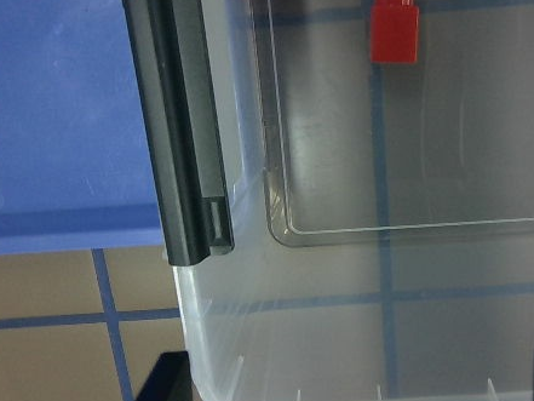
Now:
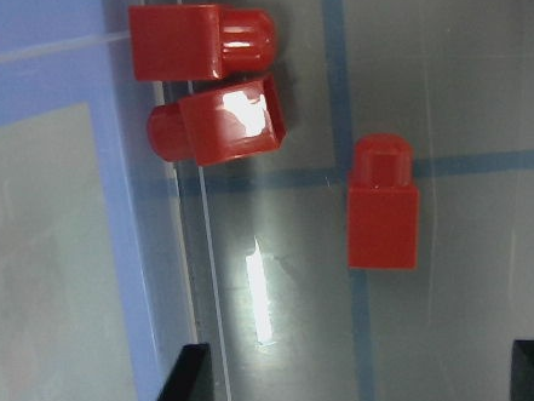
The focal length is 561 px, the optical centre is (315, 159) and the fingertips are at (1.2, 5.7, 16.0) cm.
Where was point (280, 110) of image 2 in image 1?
out of view
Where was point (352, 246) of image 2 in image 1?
[374, 46]
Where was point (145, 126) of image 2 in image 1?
out of view
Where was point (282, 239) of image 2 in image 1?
[323, 56]
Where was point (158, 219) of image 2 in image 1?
[241, 40]
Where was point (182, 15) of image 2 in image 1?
out of view
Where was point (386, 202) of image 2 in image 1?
[397, 15]
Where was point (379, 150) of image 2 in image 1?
out of view
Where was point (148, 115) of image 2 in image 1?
out of view
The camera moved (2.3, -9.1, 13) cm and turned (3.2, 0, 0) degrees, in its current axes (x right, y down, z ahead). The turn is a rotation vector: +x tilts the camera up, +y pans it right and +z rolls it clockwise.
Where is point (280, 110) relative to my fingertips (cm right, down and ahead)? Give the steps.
In image 1: out of view, so can't triangulate
Depth by eye: about 25.8 cm
Right of the camera = (x - centre x) * depth / focal length = (280 - 315) * 25.8 / 561 = -1.6 cm
Down from the camera = (y - centre y) * depth / focal length = (110 - 159) * 25.8 / 561 = -2.3 cm
From the fingertips = (right, down, depth) - fingertips = (-1.6, -2.3, 25.8) - (1.2, 5.7, 16.0) = (-2.8, -8.0, 9.8) cm
If I closed now, would that point be between the fingertips? no
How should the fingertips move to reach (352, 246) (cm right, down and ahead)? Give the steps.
In image 1: (374, 46)
Lens distortion: small
Corrected for the turn = (374, 46) rotated by (-3.2, 0, 0) degrees = (373, 78)
Parallax in y = 78 - 246 = -168 px
Pixels from centre = 78 - 159 = -81 px
Depth = (focal length * move down - pixels from centre * move ahead) / parallax = (561 * (-9.1) - (-81) * 13) / (-168) = (-5105.1 - (-1053)) / (-168) = -4052.1 / (-168) = 24.1 cm
Right of the camera = (x - centre x) * depth / focal length = (352 - 315) * 24.1 / 561 = 1.6 cm
Down from the camera = (y - centre y) * depth / focal length = (246 - 159) * 24.1 / 561 = 3.7 cm
From the fingertips = (right, down, depth) - fingertips = (1.6, 3.7, 24.1) - (1.2, 5.7, 16.0) = (0.4, -2.0, 8.1) cm
If I closed now, would that point be between the fingertips? no
